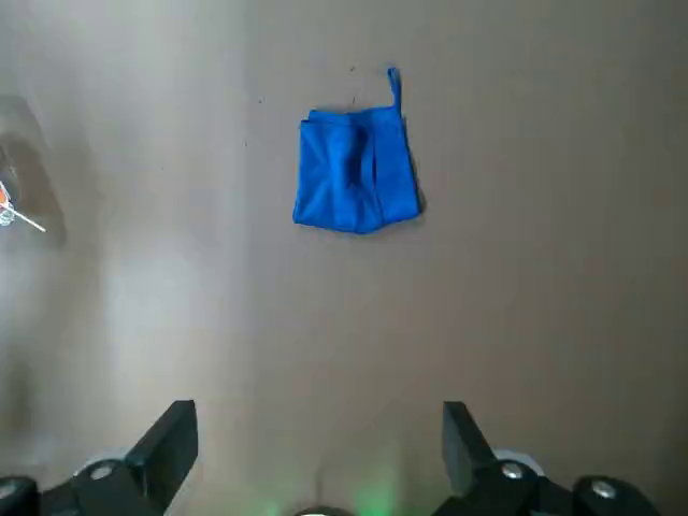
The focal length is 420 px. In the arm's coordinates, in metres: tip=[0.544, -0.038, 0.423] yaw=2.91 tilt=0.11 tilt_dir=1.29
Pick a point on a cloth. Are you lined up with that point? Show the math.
Cloth: pixel (357, 183)
Spot straight below the gripper: (341, 231)
Offset right in the image ≈ 0.021 m
Offset up in the image ≈ 0.063 m
Image right, in the arm's axes = (cos(yaw), sin(yaw)) = (cos(2.91), sin(2.91)) = (-0.973, 0.230)
Image up, in the arm's axes = (-sin(yaw), cos(yaw)) = (-0.230, -0.973)
Move = offset right × image right + offset up × image up = 0.021 × (-0.973, 0.230) + 0.063 × (-0.230, -0.973) = (-0.035, -0.056) m
Target = tip + move = (0.544, -0.038) + (-0.035, -0.056) = (0.509, -0.094) m
Length of the move = √((-0.035)² + (-0.056)²) = 0.066 m
Lined up (within 0.02 m)? 0.066 ≥ 0.02, so no
